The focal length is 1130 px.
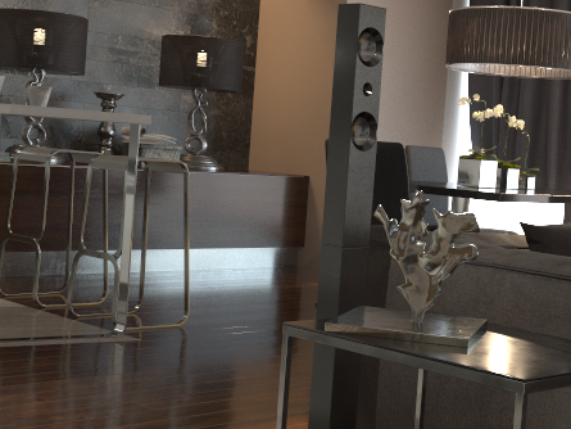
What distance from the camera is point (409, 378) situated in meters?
2.95

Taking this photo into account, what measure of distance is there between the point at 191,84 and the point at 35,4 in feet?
3.81

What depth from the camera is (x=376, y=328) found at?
7.21ft

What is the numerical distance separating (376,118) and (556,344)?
0.76 meters

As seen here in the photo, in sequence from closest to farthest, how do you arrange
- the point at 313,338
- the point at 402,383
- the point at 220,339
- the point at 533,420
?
the point at 313,338
the point at 533,420
the point at 402,383
the point at 220,339

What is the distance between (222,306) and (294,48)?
295 cm

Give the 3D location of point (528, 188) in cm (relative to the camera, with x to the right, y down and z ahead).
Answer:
(137, -15, 628)

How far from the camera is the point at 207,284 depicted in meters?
7.16

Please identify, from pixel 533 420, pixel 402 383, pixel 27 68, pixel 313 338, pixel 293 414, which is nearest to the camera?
pixel 313 338

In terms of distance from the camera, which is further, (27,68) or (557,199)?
(27,68)

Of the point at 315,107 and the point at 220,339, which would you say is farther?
the point at 315,107

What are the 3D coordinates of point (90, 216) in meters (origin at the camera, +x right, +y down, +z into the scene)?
(-1.22, 0.01, 7.21)

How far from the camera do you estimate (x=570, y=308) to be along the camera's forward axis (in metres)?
2.54

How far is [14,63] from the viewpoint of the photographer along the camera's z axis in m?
7.00

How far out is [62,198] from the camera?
7067mm

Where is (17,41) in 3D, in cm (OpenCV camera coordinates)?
(-163, -106, 699)

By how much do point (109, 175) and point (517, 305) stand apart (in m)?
4.92

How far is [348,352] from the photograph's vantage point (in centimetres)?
274

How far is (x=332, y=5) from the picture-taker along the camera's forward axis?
27.2 feet

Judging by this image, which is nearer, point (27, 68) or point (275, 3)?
point (27, 68)

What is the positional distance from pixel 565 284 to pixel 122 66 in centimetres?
594

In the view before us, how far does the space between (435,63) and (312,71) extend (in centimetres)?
119

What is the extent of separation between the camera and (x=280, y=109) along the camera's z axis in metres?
8.70
